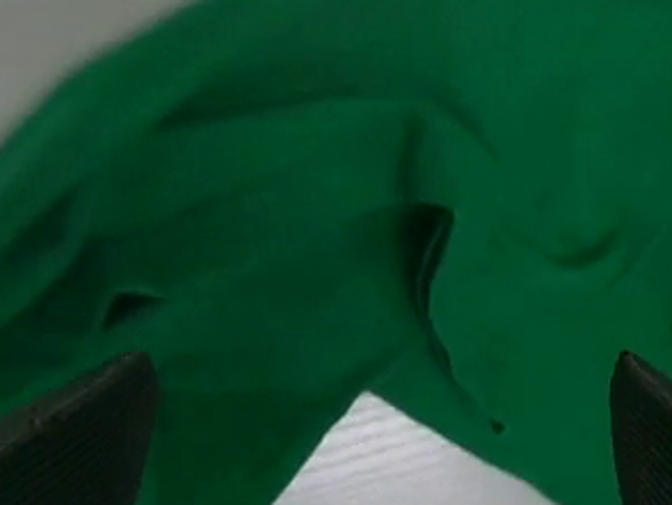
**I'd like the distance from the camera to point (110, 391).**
137 millimetres

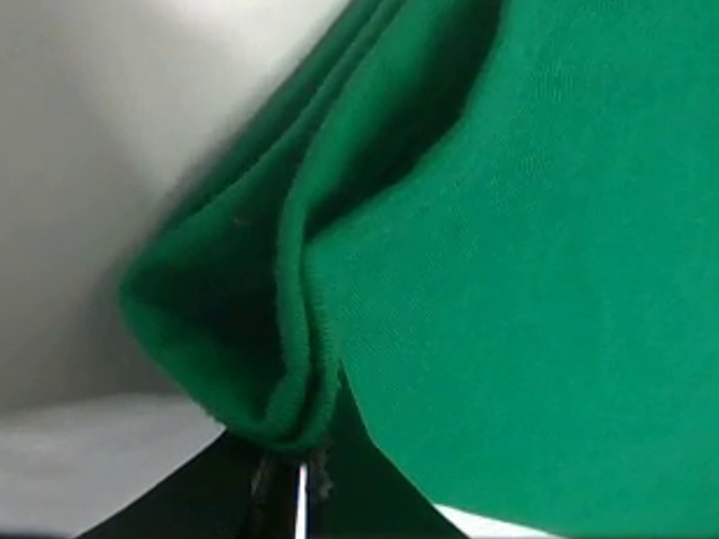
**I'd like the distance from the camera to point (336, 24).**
110 millimetres

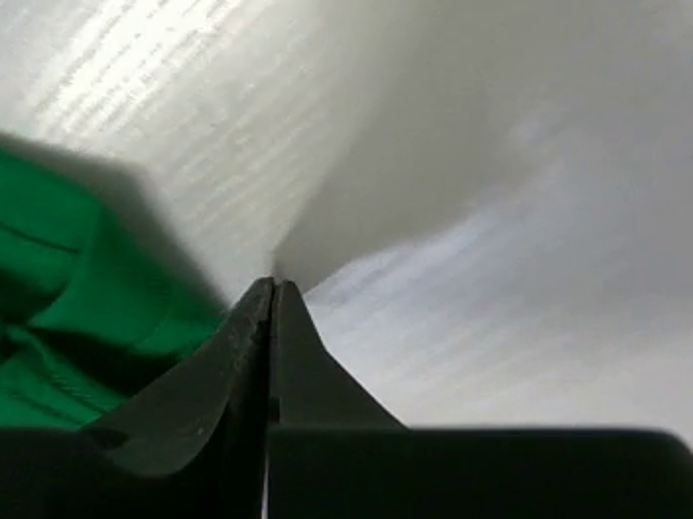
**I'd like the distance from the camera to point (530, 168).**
133 millimetres

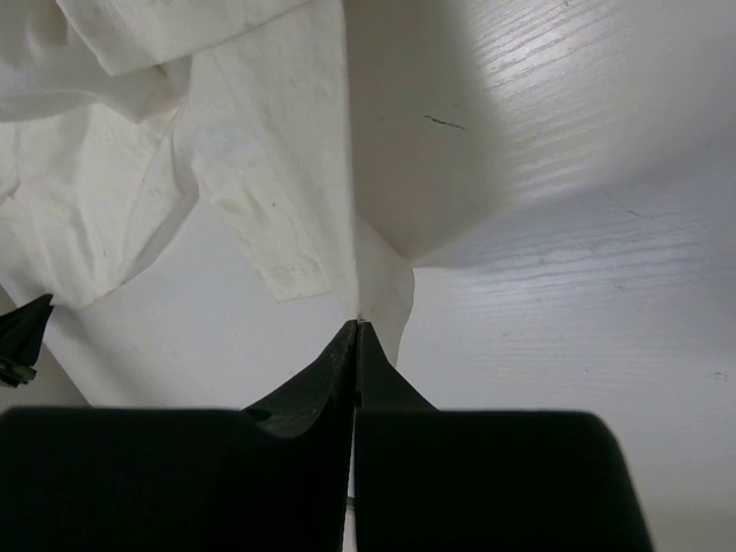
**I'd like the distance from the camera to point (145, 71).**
233 millimetres

